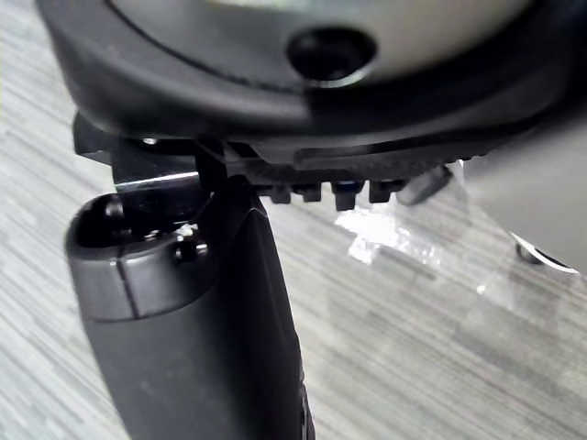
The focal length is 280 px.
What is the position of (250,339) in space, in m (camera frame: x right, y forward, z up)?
(-0.011, 0.063, -0.026)

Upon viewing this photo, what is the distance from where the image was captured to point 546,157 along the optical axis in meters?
0.125

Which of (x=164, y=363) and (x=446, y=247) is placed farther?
(x=446, y=247)

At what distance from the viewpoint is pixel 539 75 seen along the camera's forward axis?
4.4cm

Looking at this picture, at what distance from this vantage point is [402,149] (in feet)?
0.203

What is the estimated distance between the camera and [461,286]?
591mm

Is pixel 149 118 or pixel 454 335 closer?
pixel 149 118

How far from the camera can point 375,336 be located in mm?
627

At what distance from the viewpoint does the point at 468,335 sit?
585 mm

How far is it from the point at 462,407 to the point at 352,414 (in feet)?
0.770

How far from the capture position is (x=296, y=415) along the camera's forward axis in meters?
0.082

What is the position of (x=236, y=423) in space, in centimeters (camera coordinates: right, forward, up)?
(-1.4, 6.3, -4.5)

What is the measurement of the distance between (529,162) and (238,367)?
0.160 meters

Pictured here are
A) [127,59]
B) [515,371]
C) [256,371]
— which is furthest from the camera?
[515,371]

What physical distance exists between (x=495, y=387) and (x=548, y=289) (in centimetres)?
23.0

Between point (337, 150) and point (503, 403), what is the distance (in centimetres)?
75.8

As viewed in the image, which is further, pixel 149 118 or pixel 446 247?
pixel 446 247

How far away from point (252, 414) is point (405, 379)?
26.20 inches

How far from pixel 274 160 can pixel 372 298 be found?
61.9 centimetres

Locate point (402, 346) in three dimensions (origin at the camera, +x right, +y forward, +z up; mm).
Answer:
(228, 614, -269)

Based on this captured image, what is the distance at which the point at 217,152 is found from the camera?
0.062 m

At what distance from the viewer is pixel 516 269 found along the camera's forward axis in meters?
0.570

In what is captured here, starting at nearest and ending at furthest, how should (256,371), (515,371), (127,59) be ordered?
(127,59)
(256,371)
(515,371)
